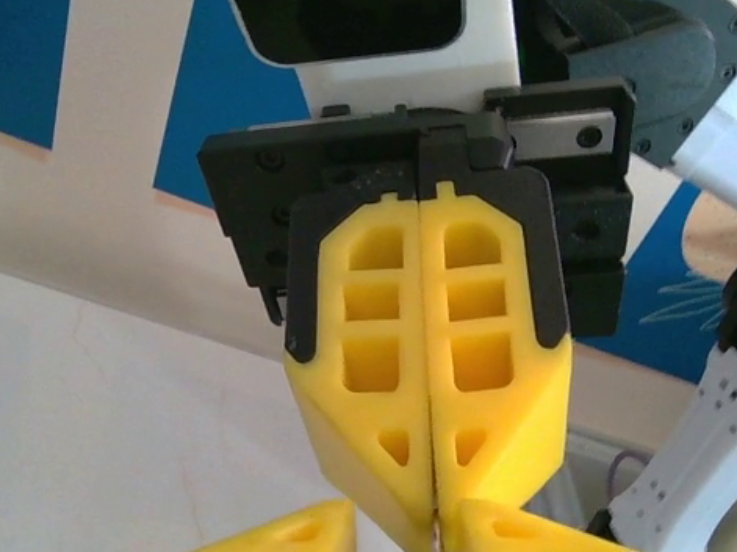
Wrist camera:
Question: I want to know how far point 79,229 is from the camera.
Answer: It's about 72.9 cm away.

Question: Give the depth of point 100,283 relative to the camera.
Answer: Around 76.3 cm.

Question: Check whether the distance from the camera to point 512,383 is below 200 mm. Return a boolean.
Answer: true

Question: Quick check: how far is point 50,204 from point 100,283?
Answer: 10.9 cm or so.

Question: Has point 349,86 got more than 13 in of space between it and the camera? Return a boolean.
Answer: false

